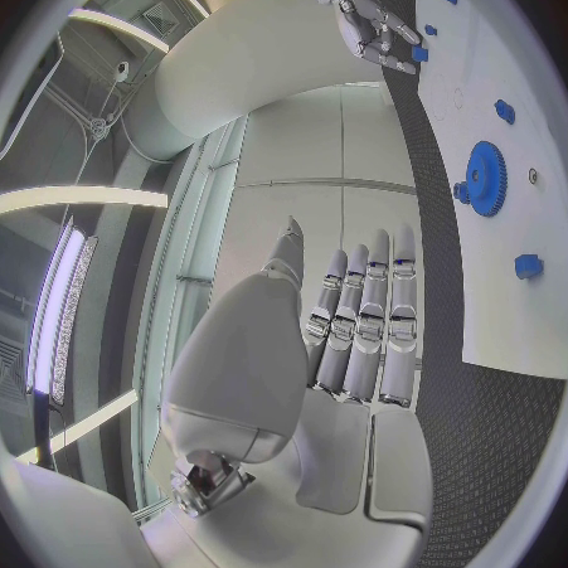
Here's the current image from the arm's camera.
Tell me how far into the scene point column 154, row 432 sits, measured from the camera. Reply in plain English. Approximately 4.7 feet.
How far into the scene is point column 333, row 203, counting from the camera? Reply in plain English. 3.3 feet, roughly.
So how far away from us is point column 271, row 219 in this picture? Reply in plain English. I'd say 3.8 feet.
